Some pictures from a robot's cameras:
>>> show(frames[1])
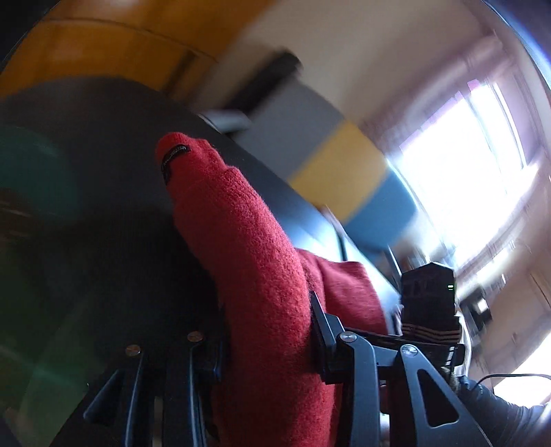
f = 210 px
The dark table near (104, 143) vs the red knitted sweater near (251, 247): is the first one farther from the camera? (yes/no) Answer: yes
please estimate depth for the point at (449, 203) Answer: approx. 124.8 cm
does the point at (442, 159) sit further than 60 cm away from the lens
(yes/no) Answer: yes
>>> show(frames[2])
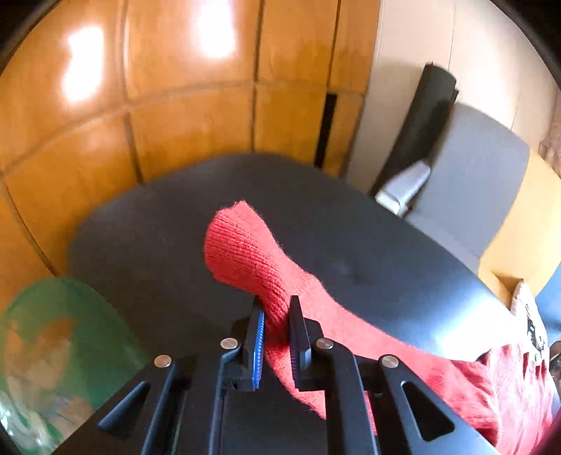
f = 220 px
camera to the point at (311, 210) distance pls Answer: approx. 36.7 cm
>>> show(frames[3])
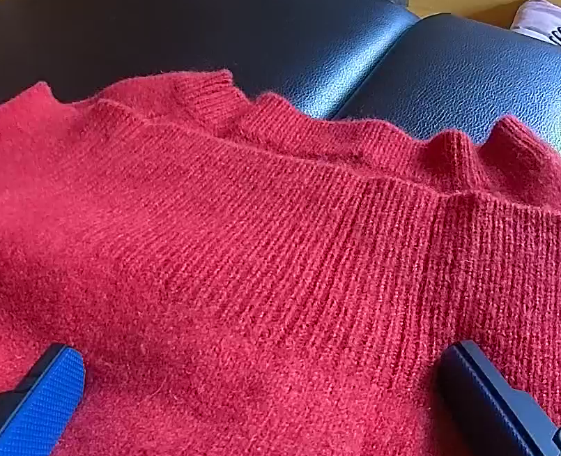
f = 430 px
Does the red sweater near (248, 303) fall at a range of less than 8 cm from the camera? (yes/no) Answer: no
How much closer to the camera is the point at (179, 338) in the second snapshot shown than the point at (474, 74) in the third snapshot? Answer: 5.6 cm
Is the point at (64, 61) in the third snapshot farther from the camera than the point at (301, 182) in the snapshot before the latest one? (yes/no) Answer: no
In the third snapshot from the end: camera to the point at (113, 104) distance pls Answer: approx. 30.6 cm
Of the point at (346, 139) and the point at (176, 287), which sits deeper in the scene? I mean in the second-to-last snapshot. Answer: the point at (346, 139)
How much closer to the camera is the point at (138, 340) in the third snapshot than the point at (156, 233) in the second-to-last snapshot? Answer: 18.0 cm
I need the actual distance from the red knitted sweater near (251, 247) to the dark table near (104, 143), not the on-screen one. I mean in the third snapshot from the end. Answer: approx. 32.2 cm
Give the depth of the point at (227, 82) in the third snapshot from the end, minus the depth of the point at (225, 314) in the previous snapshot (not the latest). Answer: 82.6 cm
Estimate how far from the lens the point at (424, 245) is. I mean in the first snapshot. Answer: approx. 142.2 cm
